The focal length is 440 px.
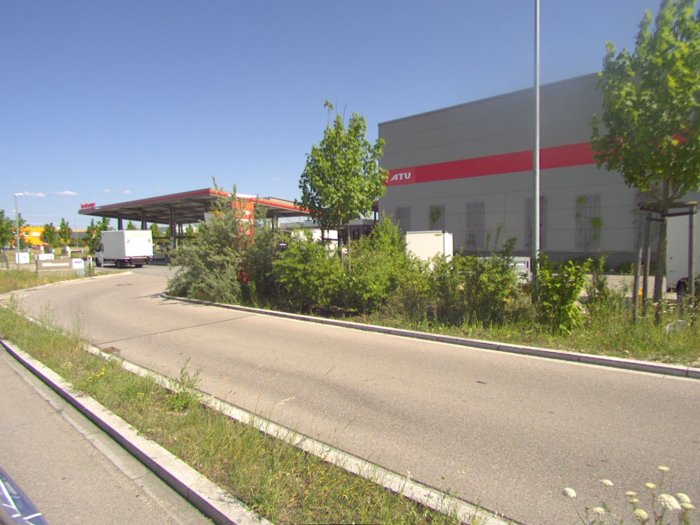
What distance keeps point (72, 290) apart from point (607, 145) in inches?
902

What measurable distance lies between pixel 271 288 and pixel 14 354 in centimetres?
721

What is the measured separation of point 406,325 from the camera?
820cm

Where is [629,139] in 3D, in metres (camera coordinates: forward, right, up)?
(7.36, 4.66, 2.00)

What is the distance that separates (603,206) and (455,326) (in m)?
16.6

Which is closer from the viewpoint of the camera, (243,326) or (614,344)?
(614,344)

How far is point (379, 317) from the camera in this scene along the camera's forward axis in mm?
9305

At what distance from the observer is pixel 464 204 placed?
980 inches

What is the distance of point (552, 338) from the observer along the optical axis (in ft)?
22.1

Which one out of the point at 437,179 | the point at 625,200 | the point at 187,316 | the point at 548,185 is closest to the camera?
the point at 187,316

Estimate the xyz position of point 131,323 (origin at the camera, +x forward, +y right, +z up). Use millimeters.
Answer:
(10022, -5070, -1373)

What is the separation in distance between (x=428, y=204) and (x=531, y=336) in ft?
66.8

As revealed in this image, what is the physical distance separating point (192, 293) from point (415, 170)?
17.0m

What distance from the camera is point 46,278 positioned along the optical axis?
25468 mm

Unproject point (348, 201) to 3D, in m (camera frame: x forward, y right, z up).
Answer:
(11.77, -0.06, 1.62)

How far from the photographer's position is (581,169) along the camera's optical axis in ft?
68.7

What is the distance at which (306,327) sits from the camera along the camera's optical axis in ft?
28.0

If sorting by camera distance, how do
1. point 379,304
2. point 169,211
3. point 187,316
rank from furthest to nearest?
point 169,211 > point 187,316 > point 379,304

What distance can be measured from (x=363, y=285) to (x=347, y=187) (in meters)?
2.79

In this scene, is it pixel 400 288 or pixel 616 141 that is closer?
pixel 616 141

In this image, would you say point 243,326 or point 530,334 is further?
point 243,326

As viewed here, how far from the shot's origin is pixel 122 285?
2334 centimetres

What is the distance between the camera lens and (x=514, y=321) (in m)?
8.12
